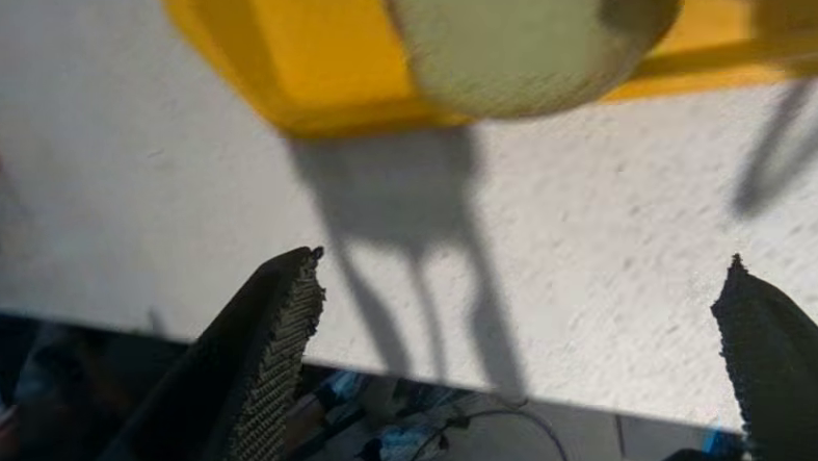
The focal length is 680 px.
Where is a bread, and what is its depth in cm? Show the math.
Pixel: (516, 22)
Edge pixels: (397, 29), (669, 29)
Apparent size = 669 - 397 = 272 px
True size ≈ 9.1 cm
Distance from the camera = focal length · true size / apparent size = 680 · 9.1 / 272 = 22.8 cm
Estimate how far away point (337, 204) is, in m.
0.367
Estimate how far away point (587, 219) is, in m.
0.279
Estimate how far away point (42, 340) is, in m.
0.985
